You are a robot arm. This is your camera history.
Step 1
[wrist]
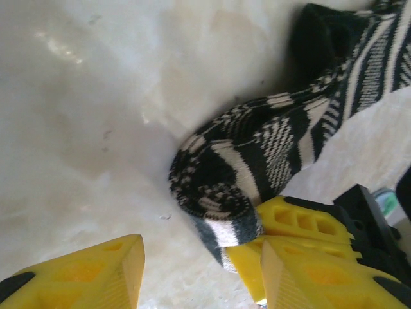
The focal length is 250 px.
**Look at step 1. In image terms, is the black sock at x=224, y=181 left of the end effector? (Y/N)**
N

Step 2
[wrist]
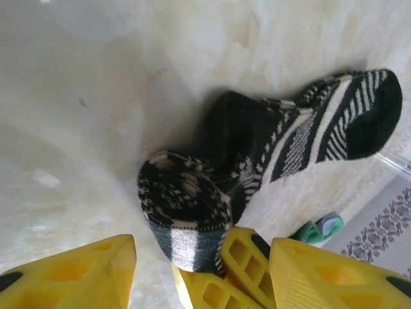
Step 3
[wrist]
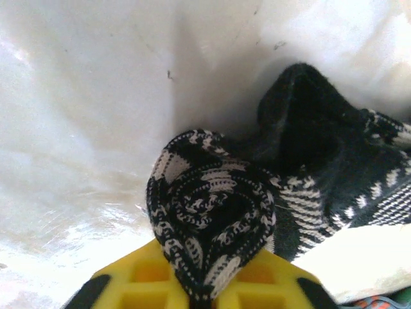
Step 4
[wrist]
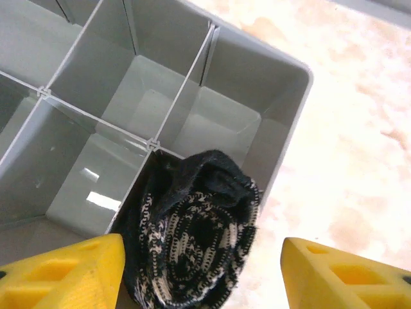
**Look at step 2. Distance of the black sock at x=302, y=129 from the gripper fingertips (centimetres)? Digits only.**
9.6

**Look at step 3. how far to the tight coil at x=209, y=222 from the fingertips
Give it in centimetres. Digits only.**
2.0

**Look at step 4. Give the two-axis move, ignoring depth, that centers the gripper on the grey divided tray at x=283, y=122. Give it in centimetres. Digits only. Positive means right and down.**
[4.8, -2.4]

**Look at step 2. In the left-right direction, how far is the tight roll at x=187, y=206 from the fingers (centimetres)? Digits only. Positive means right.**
-0.7

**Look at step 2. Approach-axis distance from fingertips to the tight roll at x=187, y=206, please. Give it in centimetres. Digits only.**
1.5

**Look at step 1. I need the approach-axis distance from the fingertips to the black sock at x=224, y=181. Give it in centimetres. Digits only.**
3.5

